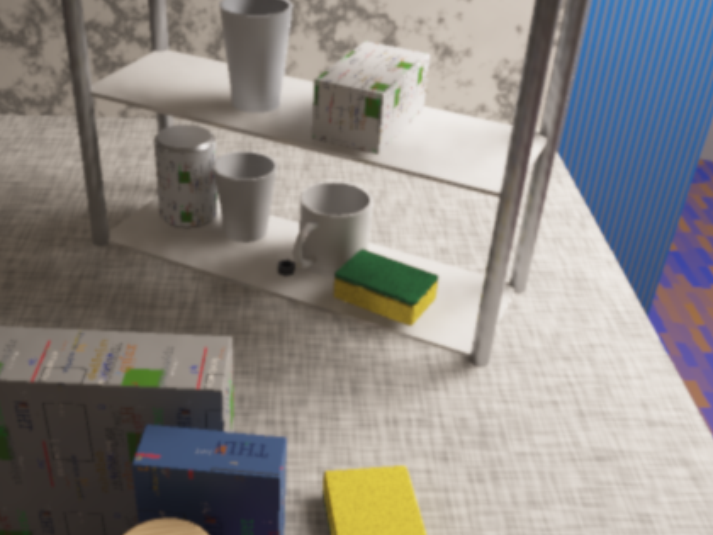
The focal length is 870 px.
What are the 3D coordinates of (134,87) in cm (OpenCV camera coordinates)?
(-24.6, -19.9, 96.4)

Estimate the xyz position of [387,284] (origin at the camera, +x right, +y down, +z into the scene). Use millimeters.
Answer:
(34, 19, 951)

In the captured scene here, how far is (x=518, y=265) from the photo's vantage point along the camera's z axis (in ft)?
3.290

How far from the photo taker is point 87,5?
1261 millimetres

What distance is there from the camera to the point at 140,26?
50.47 inches

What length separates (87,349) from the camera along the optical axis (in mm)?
588

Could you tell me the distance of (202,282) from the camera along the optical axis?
3.277ft

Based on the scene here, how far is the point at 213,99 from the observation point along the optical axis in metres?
0.949

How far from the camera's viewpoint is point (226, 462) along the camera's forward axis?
1.754ft

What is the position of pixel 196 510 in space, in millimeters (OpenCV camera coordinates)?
(-103, 155, 547)

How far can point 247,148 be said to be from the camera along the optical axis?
1294 millimetres

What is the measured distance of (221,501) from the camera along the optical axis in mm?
541
